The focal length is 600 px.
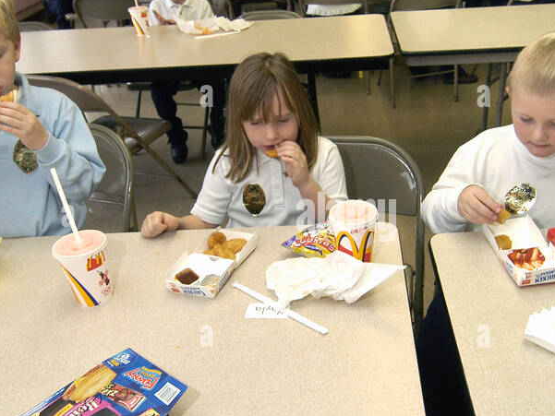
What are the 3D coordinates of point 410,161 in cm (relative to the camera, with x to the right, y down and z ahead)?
(38, -13, 165)

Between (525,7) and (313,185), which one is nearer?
(313,185)

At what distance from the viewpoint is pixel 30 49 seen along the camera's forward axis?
135 inches

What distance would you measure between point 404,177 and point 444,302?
56 centimetres

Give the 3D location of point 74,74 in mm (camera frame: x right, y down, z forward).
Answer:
(-915, -604, 2959)

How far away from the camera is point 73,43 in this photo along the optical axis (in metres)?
3.47

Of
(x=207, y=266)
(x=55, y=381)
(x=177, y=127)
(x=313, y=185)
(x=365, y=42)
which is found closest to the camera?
(x=55, y=381)

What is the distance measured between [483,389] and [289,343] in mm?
360

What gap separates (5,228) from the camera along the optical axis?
1764mm

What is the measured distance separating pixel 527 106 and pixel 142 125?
6.97 ft

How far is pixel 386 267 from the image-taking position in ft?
3.94

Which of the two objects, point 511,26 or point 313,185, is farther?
point 511,26

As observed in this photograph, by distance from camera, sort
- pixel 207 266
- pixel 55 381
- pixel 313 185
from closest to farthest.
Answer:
pixel 55 381 < pixel 207 266 < pixel 313 185

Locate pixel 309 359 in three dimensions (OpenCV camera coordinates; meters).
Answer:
(0.06, 0.27, 1.05)

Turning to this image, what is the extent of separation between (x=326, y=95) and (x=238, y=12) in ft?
3.42

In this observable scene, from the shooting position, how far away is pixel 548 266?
1129mm

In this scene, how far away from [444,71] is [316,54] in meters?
2.38

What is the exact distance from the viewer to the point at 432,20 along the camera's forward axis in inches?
130

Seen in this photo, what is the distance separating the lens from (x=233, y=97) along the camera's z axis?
1660 millimetres

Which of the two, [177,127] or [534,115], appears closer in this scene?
[534,115]

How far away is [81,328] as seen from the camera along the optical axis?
1206 millimetres

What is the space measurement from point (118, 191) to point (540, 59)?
130cm

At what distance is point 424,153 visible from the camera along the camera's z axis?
3686mm
